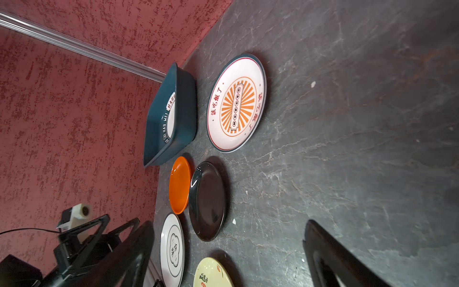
> Which lateral direction decreases the gripper's distance from the dark teal plastic bin at pixel (182, 138)?
left
> Does steering the gripper right carry it toward the orange plate at pixel (180, 172)?
no
> With respect to the orange plate at pixel (180, 172), does the cream-yellow plate at pixel (211, 275) appear down or up in the frame?
down
> Which way — right or left — should the gripper move to line up with the cream printed plate at pixel (238, 97)?
right
> Is the black plate at pixel (208, 200) offset to the right relative to the end effector?
no
